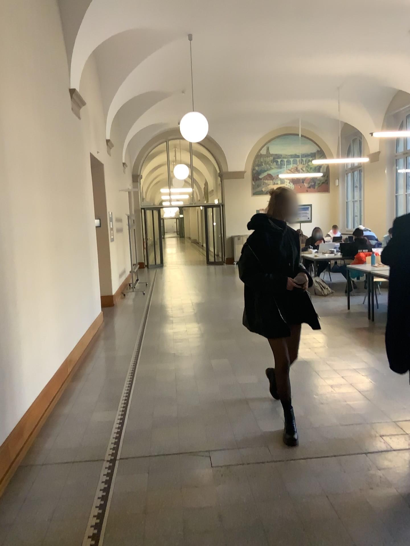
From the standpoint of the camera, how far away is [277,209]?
131 inches

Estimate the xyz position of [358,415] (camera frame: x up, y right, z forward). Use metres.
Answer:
(-1.14, 1.18, 3.46)

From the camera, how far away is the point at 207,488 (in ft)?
8.59

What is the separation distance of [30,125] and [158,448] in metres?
2.71

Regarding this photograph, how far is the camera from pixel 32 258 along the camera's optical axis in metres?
3.57

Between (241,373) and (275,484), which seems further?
(241,373)

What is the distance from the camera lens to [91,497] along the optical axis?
2.58m

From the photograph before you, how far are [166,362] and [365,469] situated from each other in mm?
2560

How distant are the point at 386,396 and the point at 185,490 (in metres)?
2.03

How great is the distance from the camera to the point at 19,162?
337 cm

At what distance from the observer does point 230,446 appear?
3.09 meters

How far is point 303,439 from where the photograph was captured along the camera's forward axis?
10.3 ft

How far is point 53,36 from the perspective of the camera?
15.1ft

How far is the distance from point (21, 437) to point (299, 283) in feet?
7.10

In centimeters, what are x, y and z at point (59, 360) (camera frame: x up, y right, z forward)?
(-90, -139, 438)

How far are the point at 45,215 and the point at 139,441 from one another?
212cm

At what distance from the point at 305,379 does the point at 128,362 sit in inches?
75.1

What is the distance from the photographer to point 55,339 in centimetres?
423

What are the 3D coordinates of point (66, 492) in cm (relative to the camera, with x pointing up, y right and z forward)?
(-131, -80, 263)
